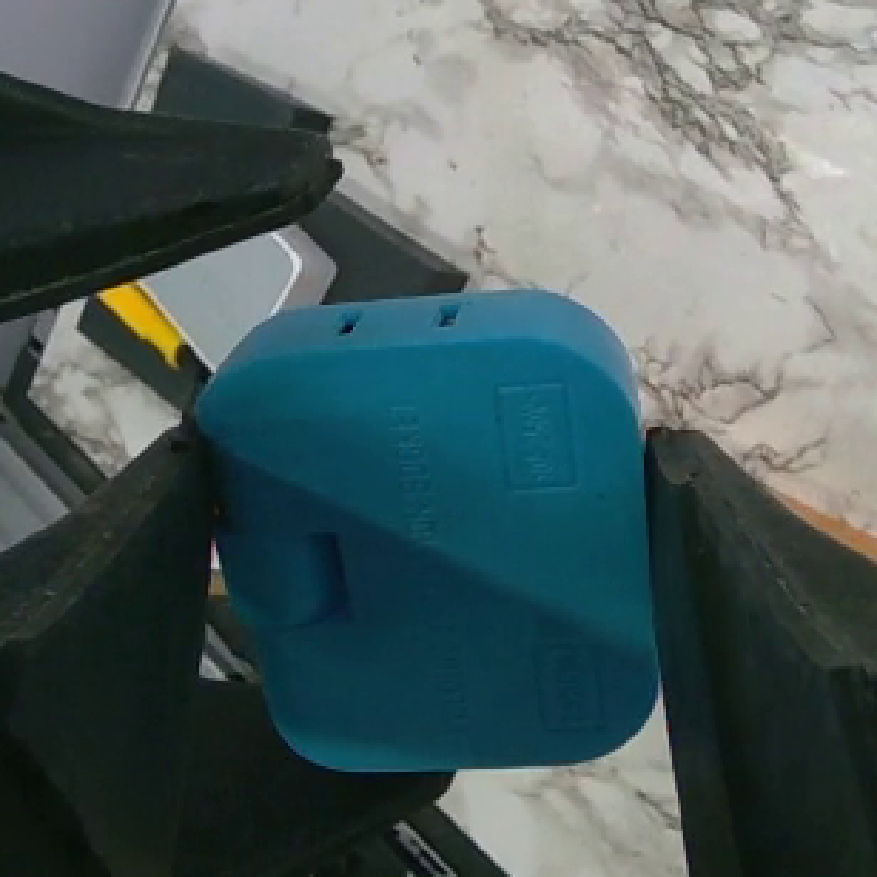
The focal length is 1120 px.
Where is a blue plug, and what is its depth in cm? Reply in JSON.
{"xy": [437, 533], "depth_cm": 13.7}
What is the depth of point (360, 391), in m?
0.13
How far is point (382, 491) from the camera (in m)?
0.14
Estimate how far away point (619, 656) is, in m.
0.14
